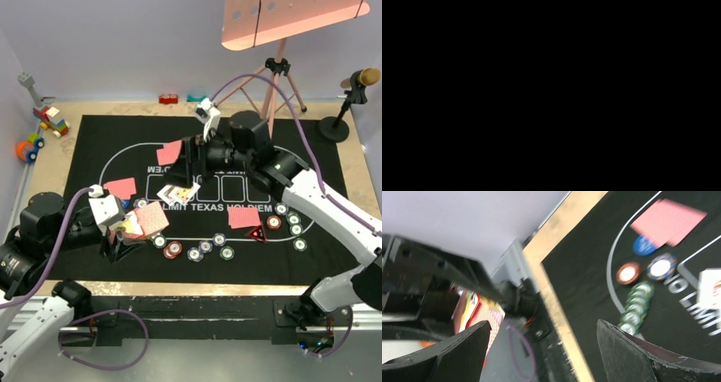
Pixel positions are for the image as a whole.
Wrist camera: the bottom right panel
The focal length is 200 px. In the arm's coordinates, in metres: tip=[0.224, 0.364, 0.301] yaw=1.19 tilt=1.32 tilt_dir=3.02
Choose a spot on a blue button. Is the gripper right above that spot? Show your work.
Blue button: pixel (643, 245)
Where the gripper would land: (656, 360)
Gap right in the picture ≈ 0.028 m, after correcting for the viewing angle (in raw pixels, the point is left of the landing spot)
Gap up in the picture ≈ 0.218 m
Picture right, in the arm's axes = (cos(yaw), sin(yaw)) = (cos(1.19), sin(1.19)) = (0.372, 0.928)
Picture up, in the arm's axes = (-sin(yaw), cos(yaw)) = (-0.928, 0.372)
Move = gap right × picture right + gap up × picture up = 0.028 × (0.372, 0.928) + 0.218 × (-0.928, 0.372) = (-0.192, 0.107) m
New position = tip + move = (0.224, 0.364) + (-0.192, 0.107) = (0.032, 0.471) m
Length of the move = √((-0.192)² + 0.107²) = 0.220 m
Lined up (within 0.02 m)? 0.220 ≥ 0.02, so no
